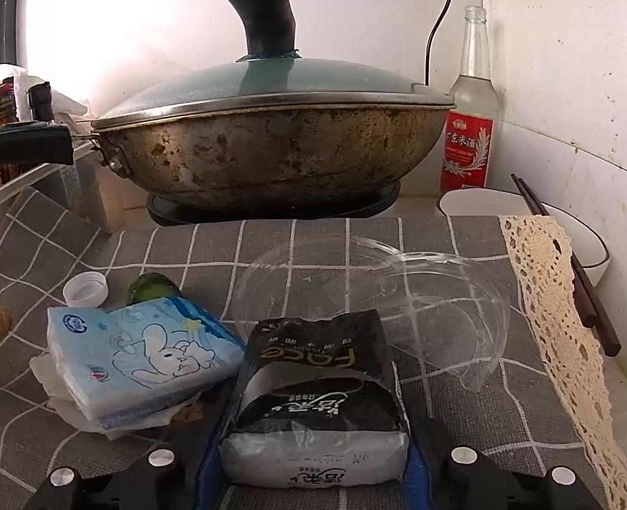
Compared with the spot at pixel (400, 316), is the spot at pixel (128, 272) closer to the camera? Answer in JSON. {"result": false}
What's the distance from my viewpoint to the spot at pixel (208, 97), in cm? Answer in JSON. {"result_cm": 16}
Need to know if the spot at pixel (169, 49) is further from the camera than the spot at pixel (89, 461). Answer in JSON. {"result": true}
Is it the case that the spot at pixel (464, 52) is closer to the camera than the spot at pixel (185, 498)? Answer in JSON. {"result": false}
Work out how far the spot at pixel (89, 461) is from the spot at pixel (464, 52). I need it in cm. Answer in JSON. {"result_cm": 50}
